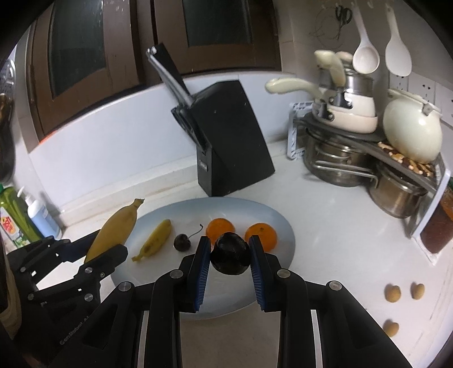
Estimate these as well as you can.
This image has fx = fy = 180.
the plate/the black knife block closer to camera	the plate
more remote of the dark round fruit and the small banana	the small banana
width (the dark round fruit)	27 mm
spatial distance the small banana near column 154, row 241 to the dark round fruit near column 230, row 256	204 mm
